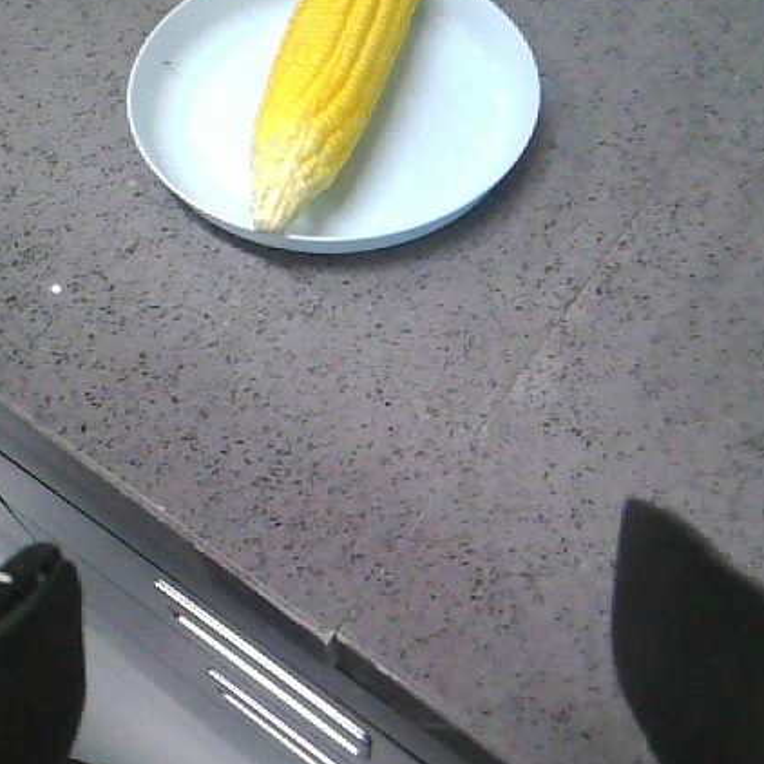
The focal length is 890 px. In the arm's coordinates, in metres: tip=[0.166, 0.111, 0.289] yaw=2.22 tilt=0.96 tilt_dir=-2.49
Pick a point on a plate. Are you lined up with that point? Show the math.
Plate: at (449, 124)
Going straight down, the gripper lands: below the image
Error right in the image ≈ 0.046 m
Error up in the image ≈ 0.280 m
Image right, in the arm's axes = (cos(yaw), sin(yaw)) = (cos(2.22), sin(2.22)) = (-0.605, 0.797)
Image up, in the arm's axes = (-sin(yaw), cos(yaw)) = (-0.797, -0.605)
Move = error right × image right + error up × image up = 0.046 × (-0.605, 0.797) + 0.280 × (-0.797, -0.605) = (-0.251, -0.133) m
Goal = tip + move = (0.166, 0.111) + (-0.251, -0.133) = (-0.085, -0.022) m
Length of the move = √((-0.251)² + (-0.133)²) = 0.284 m
Lined up (within 0.02 m)? 0.284 ≥ 0.02, so no
